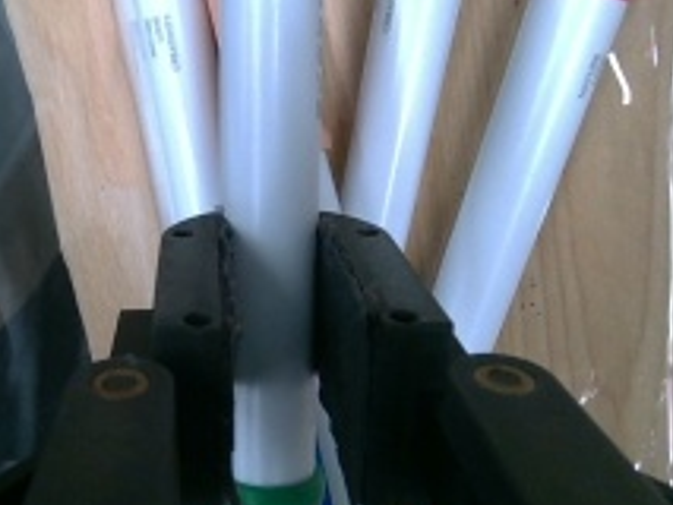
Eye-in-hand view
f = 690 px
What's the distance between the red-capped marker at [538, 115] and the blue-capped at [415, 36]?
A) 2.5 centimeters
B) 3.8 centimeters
A)
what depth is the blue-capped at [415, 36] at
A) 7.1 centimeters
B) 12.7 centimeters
B)
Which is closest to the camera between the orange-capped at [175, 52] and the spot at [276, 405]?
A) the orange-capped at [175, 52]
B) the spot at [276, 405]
B)
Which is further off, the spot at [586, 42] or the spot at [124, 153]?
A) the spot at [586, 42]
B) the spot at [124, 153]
B)
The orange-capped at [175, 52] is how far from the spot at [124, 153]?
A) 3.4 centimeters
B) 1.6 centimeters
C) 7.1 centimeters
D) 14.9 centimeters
A)
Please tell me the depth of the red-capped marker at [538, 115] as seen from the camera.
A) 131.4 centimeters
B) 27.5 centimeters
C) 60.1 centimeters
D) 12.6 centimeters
D)
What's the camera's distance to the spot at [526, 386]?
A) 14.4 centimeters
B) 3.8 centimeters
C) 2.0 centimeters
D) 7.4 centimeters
D)
